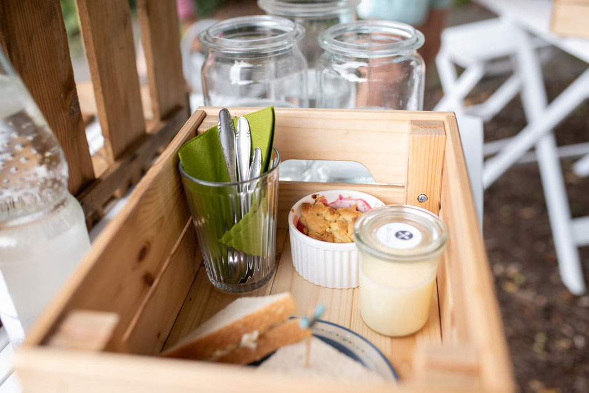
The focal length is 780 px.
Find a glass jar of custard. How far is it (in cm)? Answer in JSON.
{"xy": [398, 266], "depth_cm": 62.4}
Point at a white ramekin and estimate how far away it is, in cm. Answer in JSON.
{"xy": [326, 252], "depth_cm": 70.2}
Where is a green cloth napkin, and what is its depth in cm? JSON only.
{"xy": [217, 198], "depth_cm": 65.5}
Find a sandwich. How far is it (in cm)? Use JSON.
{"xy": [242, 331], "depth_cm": 61.5}
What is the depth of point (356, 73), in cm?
82.4
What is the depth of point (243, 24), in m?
0.886
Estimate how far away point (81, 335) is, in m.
0.511
